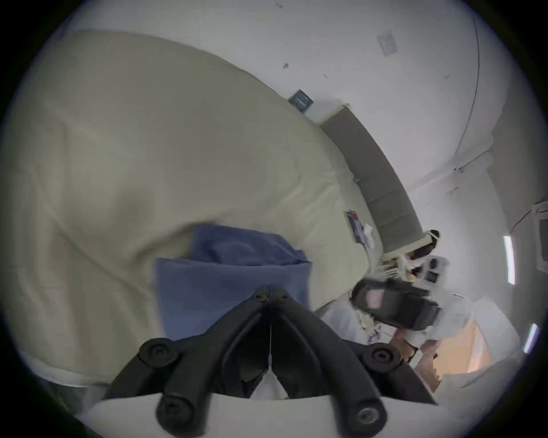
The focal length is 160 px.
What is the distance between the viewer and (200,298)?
0.150 meters

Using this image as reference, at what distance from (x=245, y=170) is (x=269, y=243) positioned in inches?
5.94

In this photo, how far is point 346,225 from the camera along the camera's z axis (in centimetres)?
60.2

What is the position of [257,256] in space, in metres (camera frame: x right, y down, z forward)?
(-0.025, 0.054, 0.237)

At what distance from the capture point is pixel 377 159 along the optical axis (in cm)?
86.8

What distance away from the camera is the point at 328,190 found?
591 mm

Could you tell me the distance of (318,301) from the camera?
0.319 meters

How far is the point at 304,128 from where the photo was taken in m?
0.765

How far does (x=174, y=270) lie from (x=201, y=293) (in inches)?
1.53

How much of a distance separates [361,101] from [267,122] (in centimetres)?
123.7

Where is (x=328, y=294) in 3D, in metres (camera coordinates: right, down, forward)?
(0.130, 0.180, 0.352)

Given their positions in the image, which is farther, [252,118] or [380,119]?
[380,119]

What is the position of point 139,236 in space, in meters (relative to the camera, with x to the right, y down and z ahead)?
(-0.147, 0.019, 0.136)

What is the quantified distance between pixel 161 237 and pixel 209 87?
443mm

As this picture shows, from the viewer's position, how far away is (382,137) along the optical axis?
149.4 centimetres

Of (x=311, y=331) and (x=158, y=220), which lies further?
(x=158, y=220)

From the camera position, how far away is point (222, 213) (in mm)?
231

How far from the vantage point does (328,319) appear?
0.309m

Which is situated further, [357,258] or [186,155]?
[357,258]

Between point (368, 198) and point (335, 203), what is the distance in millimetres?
484

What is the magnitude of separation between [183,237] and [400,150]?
2.219 meters

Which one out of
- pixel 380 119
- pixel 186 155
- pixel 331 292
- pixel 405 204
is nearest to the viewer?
pixel 186 155

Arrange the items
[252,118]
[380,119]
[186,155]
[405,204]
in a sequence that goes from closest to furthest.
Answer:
[186,155] < [252,118] < [405,204] < [380,119]
